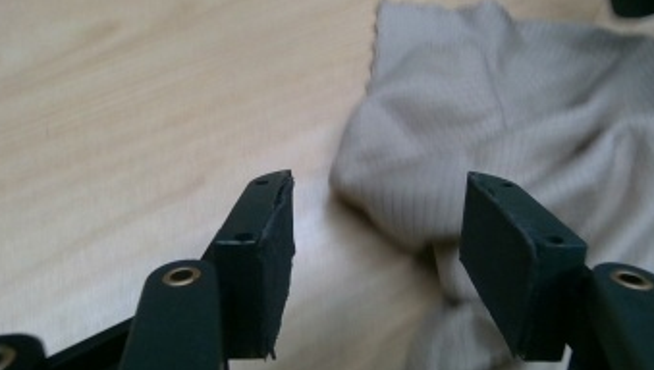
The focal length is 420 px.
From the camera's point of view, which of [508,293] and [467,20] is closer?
[508,293]

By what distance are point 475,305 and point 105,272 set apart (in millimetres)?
113

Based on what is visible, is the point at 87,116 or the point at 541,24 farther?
the point at 541,24

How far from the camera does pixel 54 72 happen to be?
17.1 cm

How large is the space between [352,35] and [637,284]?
16.6 centimetres

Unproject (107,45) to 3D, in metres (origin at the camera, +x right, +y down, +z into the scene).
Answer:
(-0.095, -0.061, 0.182)

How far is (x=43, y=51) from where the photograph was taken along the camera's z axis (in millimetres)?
177

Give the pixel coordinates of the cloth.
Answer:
(548, 112)

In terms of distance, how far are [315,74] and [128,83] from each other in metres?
0.077

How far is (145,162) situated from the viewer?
6.02 inches

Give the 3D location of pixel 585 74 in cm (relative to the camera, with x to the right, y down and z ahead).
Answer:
(12.3, -5.3, 19.5)

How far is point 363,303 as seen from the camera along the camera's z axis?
133mm

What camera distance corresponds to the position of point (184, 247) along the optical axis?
5.42 inches

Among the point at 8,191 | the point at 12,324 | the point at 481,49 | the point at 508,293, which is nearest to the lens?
the point at 508,293

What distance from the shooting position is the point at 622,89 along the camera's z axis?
0.597 ft

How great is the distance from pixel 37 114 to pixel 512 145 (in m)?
0.177

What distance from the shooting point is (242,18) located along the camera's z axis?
0.654 ft

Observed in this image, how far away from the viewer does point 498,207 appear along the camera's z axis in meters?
0.081
